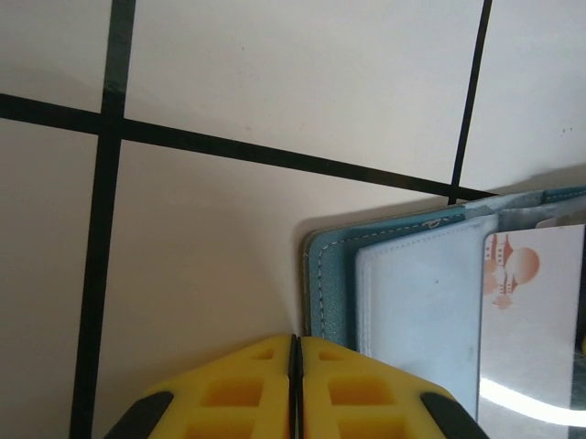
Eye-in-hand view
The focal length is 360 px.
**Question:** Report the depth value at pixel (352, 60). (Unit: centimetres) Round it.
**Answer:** 9 centimetres

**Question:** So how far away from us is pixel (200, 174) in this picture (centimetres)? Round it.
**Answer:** 8 centimetres

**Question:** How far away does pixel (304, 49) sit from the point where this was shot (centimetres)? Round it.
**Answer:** 8 centimetres

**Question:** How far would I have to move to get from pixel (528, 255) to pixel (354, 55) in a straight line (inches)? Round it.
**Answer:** 3 inches

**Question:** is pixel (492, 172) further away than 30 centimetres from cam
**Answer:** No

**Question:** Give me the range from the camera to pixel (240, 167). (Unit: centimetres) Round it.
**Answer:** 8 centimetres

